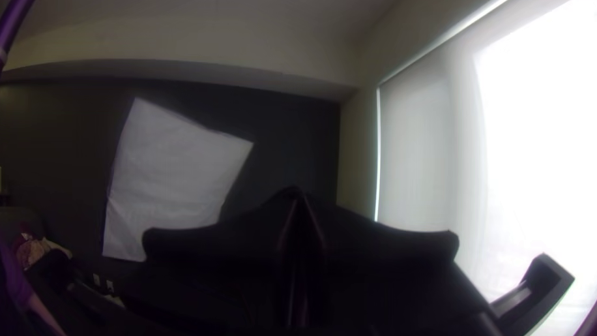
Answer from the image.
the point at (471, 85) camera range ... 0.601 m
distance the point at (471, 85) to the point at (283, 141) ... 1.242 m
closer: the point at (144, 186) or the point at (193, 20) ... the point at (144, 186)
the point at (128, 160) camera depth ... 0.526 m
lens-to-point at (130, 36) distance ... 1.119 m
